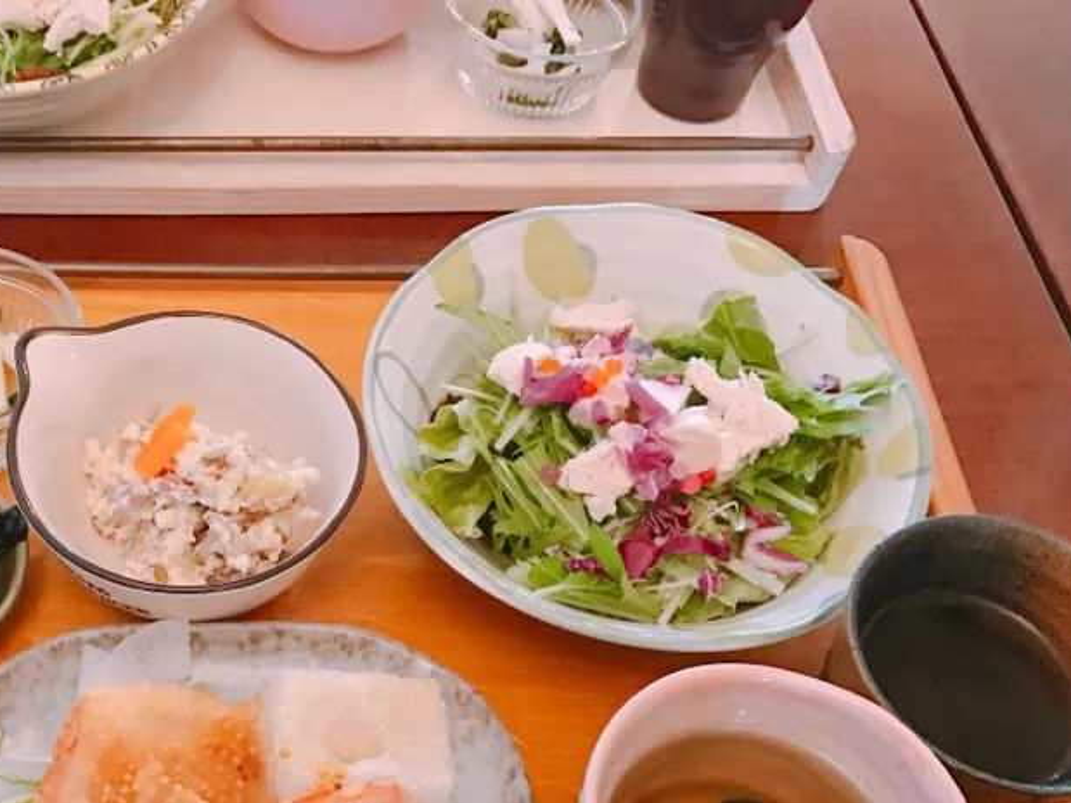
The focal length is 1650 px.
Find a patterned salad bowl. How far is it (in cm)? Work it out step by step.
Location: (663, 303)
Edges: (393, 298), (928, 480)
Span in the image = √((928 - 393)² + (480 - 298)²) = 565 px
Real span ≈ 16.7 cm
Distance from the camera = focal length × real span / span in the image = 1650 × 16.7 / 565 = 48.8 cm
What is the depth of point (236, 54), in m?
0.587
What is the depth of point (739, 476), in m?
0.468
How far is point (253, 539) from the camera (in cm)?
45.3
